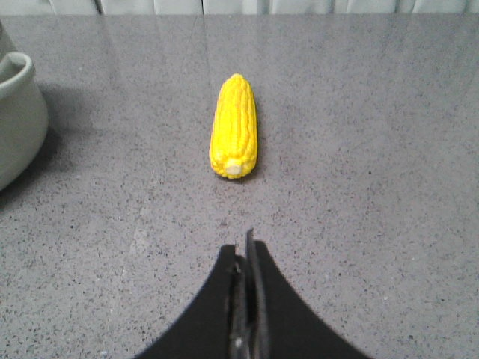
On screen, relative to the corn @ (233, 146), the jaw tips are lower.
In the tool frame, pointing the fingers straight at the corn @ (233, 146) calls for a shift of 8 millimeters left and 35 millimeters down.
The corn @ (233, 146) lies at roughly 369 millimeters from the camera.
